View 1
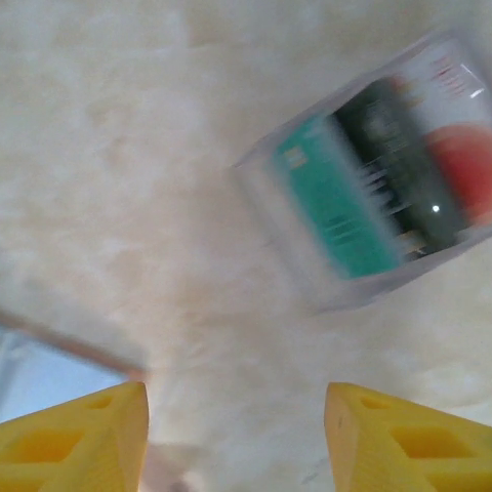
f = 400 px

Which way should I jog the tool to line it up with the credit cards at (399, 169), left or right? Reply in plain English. I'm going with right.
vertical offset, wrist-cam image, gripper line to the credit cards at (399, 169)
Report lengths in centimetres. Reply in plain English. Nudge it 2.1 cm up.
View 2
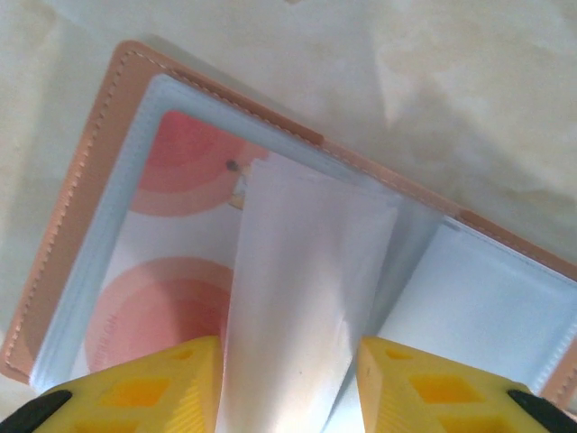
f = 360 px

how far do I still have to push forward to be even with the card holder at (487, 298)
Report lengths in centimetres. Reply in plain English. Still 1.1 cm.
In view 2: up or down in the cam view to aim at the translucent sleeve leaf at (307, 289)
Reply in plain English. It's up.
